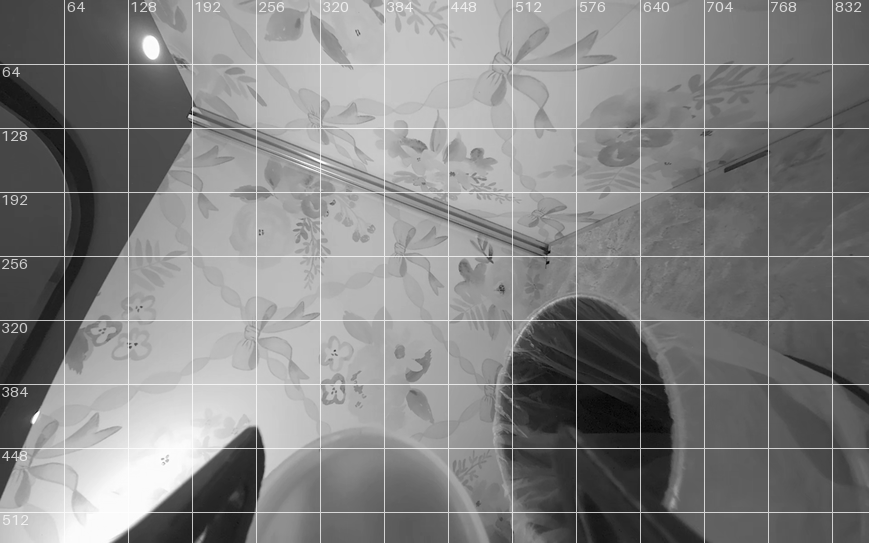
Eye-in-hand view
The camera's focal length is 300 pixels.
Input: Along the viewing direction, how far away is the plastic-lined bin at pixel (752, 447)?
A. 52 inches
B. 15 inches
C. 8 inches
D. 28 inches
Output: C. 8 inches
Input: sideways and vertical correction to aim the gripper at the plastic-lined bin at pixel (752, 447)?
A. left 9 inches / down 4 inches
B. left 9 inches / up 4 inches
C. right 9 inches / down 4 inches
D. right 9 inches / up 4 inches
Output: C. right 9 inches / down 4 inches
